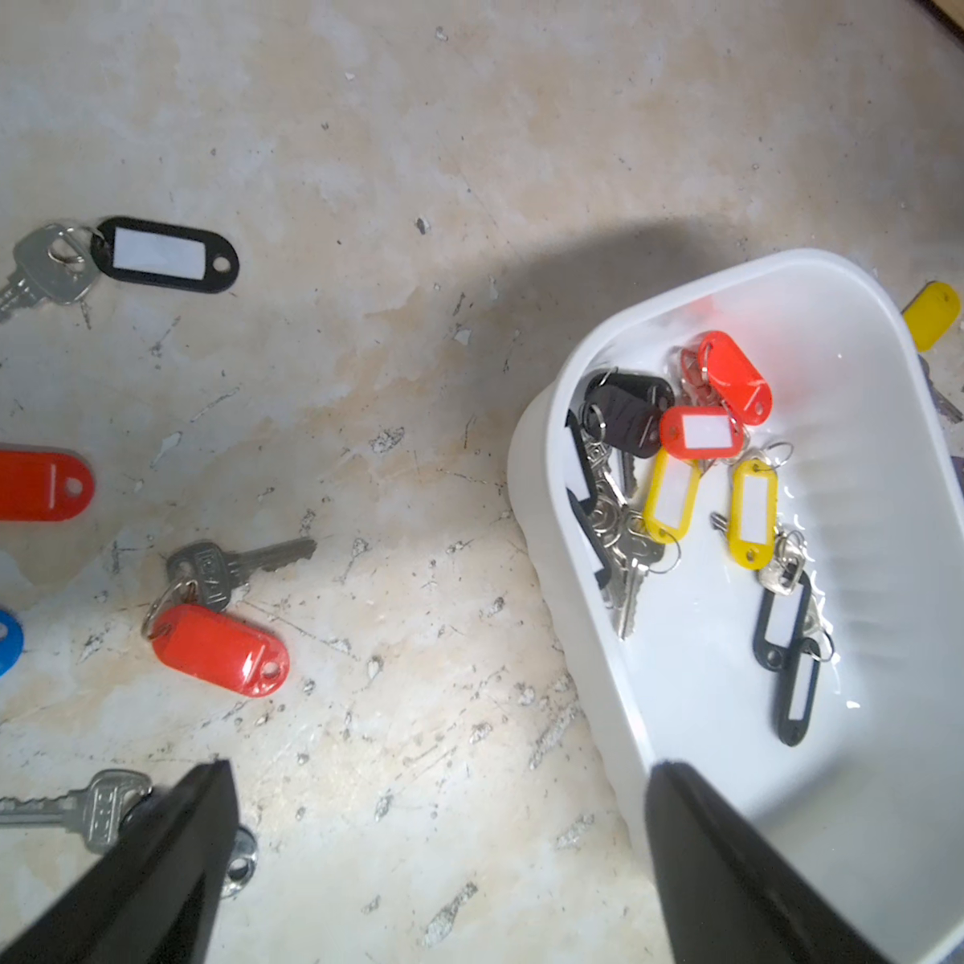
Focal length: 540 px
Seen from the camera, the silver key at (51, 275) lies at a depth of 0.188 m.
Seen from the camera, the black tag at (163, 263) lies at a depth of 0.196 m.
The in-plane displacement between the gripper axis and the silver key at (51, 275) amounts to 0.142 m left and 0.063 m up.
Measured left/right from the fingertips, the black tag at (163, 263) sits 0.108 m left.
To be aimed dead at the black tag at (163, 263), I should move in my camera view up.
